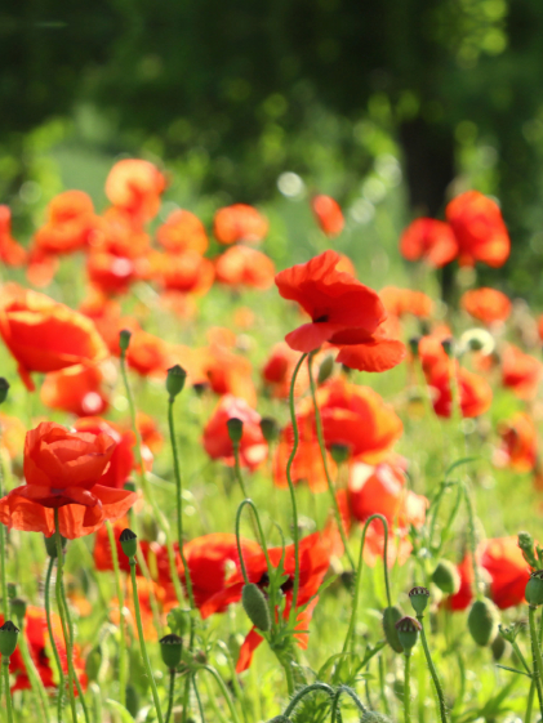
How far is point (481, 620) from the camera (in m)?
3.064
